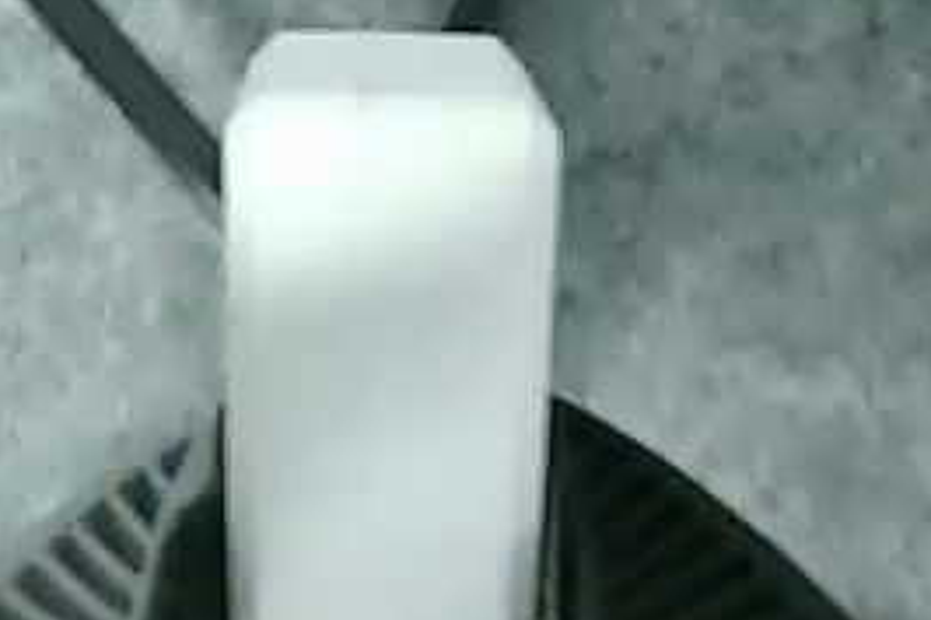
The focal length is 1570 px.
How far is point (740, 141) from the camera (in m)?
0.150
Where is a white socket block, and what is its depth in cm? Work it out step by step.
Pixel: (390, 159)
Endpoints: (225, 422), (544, 422)
Size in the image = 544 - 225 = 319 px
Physical size ≈ 2.2 cm
Distance = focal length · physical size / size in the image = 1570 · 2.2 / 319 = 10.8 cm
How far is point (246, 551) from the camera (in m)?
0.111
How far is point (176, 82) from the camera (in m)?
0.159
